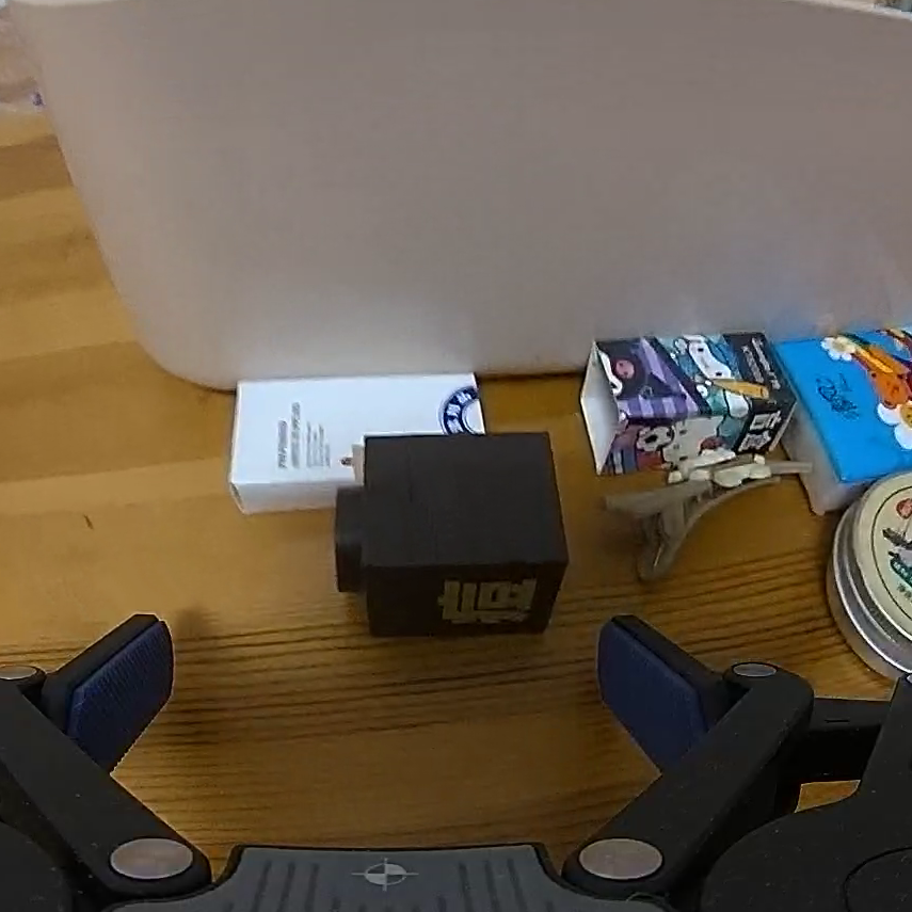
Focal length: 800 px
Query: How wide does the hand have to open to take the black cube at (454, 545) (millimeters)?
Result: 44 mm wide.
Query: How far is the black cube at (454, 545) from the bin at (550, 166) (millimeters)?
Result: roughly 75 mm
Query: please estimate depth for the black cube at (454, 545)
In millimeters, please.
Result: Roughly 149 mm.
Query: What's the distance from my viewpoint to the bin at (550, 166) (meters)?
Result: Approximately 0.146 m.
